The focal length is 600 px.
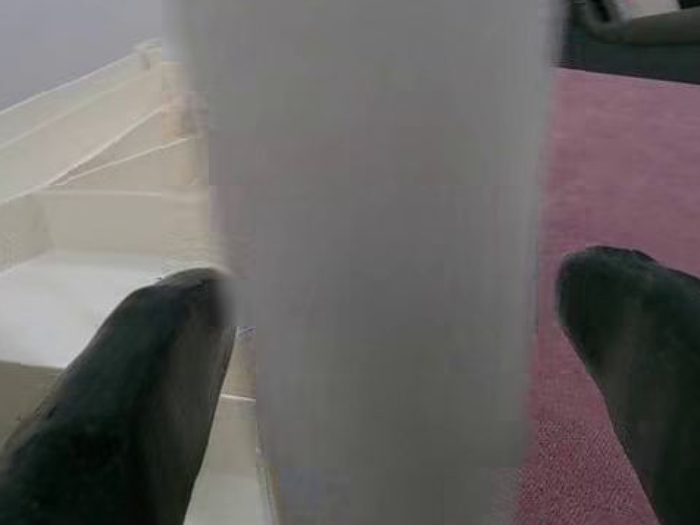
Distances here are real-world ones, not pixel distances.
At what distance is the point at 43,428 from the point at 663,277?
0.078 metres

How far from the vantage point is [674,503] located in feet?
0.240

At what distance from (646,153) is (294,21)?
39.6 centimetres

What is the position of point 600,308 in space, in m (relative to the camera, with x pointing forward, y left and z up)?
(0.090, -0.038, -0.007)

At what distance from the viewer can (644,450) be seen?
0.262 ft

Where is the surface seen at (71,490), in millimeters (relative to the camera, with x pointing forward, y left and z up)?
(58, 27, -22)

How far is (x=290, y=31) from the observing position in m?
0.067

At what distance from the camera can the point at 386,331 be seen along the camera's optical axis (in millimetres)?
80

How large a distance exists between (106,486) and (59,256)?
279 millimetres

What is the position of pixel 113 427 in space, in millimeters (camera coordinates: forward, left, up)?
(60, 24, -17)

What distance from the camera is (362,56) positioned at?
66mm

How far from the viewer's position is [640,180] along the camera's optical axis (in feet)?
1.204

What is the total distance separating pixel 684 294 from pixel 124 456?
0.227ft

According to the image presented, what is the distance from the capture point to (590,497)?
174 millimetres

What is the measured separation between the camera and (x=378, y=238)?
2.96 inches

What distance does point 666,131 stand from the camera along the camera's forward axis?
43.2 cm
